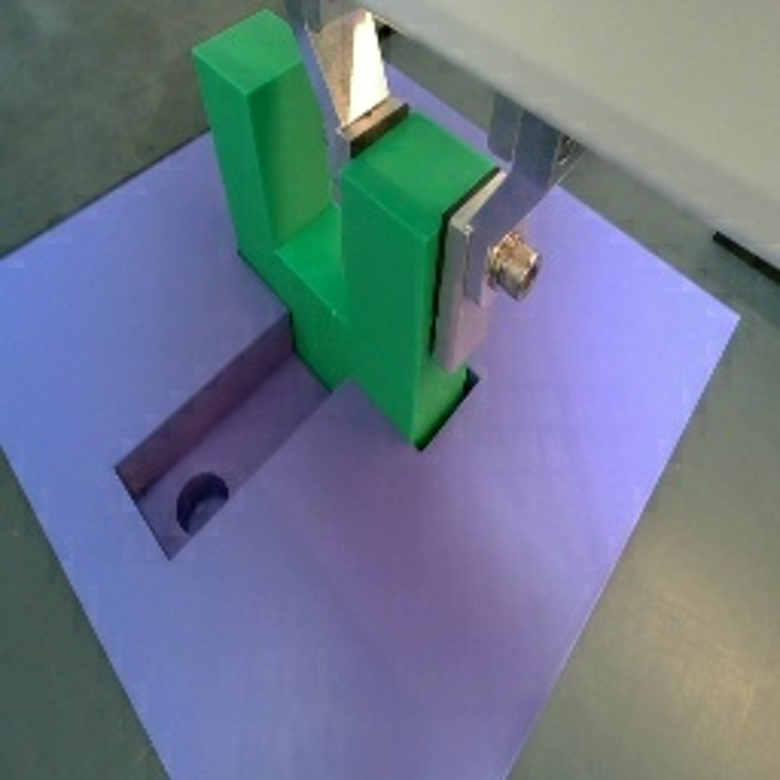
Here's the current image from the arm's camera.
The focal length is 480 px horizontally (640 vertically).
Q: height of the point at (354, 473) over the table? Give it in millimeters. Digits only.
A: 53
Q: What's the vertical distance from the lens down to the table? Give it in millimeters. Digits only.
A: 194
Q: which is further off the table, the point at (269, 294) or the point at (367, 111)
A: point at (367, 111)
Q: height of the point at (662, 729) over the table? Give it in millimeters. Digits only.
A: 0
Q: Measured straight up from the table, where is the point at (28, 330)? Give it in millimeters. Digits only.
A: 54
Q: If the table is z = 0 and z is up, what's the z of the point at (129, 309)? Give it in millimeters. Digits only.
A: 54
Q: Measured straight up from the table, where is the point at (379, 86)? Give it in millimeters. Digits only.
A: 123
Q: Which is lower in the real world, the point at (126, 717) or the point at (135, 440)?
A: point at (126, 717)
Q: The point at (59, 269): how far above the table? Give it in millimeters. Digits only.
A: 54
